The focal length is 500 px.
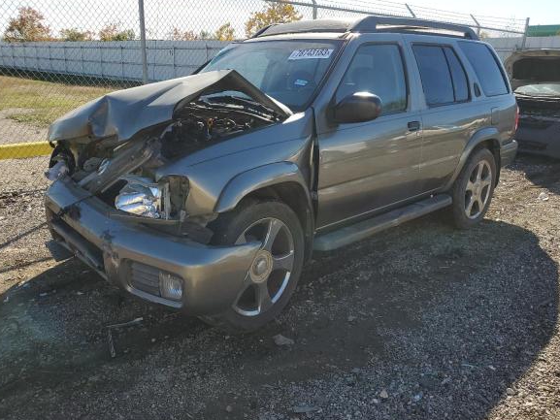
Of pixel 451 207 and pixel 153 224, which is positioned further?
pixel 451 207

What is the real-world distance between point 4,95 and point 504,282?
19431mm

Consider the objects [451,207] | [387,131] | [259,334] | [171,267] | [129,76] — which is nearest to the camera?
[171,267]

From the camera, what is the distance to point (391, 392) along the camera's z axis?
281 centimetres

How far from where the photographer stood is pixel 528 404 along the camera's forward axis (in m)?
2.76

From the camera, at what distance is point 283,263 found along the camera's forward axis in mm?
3372

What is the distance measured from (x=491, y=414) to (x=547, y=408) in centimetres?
35

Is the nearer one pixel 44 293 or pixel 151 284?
pixel 151 284

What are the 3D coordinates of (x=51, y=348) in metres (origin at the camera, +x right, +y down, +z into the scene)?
(-1.39, 0.85, 3.06)

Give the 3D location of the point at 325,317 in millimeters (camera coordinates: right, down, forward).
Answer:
(325, 768, 3565)

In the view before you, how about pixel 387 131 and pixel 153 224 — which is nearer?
pixel 153 224

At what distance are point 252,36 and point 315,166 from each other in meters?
2.00

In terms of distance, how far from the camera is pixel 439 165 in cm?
477

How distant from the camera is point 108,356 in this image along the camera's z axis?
9.89ft

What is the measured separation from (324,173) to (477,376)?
1.63m

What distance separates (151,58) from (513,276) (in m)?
20.7

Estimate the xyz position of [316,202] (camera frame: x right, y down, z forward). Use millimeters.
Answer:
(265, -56, 3595)

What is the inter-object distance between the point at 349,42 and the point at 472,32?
8.03ft

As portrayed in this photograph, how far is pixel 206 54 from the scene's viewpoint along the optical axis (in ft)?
65.3

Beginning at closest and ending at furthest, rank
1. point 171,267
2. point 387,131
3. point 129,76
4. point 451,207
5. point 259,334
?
point 171,267 → point 259,334 → point 387,131 → point 451,207 → point 129,76

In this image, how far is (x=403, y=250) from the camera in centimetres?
483

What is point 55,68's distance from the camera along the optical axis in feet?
91.3

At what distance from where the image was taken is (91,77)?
84.2 feet
